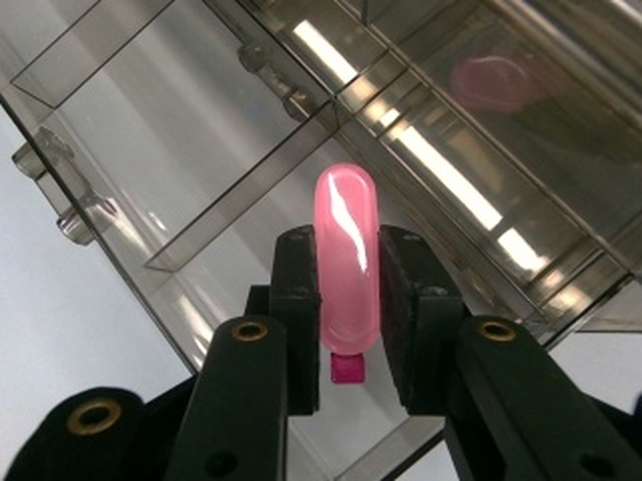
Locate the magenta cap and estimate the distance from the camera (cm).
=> <346, 263>, 8.8 centimeters
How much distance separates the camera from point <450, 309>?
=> 7.4 centimeters
